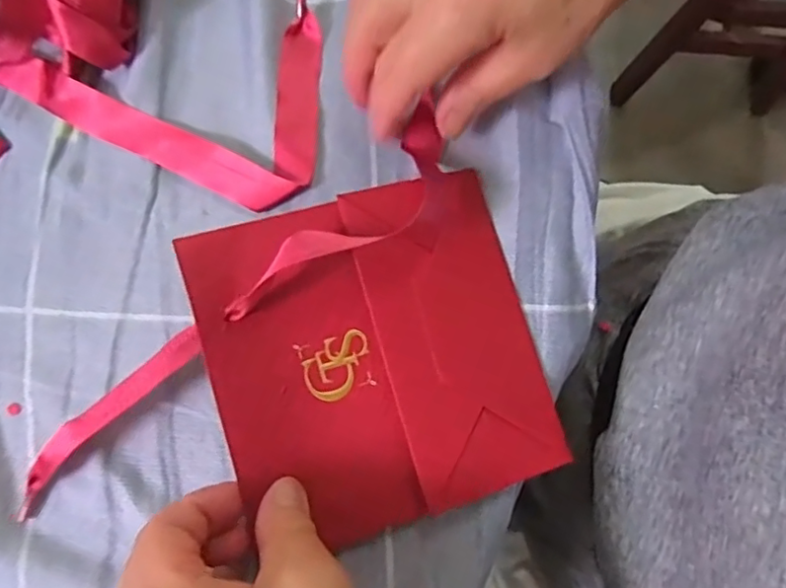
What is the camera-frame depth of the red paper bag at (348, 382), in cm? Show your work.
Edges: (345, 193), (434, 515)
True size across the line of sight ≈ 14.3 cm
Apparent size = √((434 - 345)² + (515 - 193)²) = 334 px
Focal length ≈ 590 px
Depth = focal length × true size / apparent size = 590 × 14.3 / 334 = 25.3 cm
